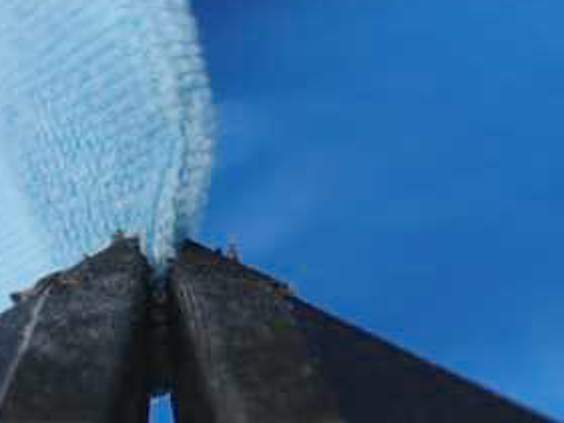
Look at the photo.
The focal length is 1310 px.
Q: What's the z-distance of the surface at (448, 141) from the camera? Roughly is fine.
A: approx. 317 mm
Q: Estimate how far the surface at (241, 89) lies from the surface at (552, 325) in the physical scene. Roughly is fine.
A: approx. 93 mm
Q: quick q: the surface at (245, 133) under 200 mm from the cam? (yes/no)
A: no
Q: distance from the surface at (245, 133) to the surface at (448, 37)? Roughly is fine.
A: approx. 54 mm
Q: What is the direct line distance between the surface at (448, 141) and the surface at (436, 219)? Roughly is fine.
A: approx. 19 mm
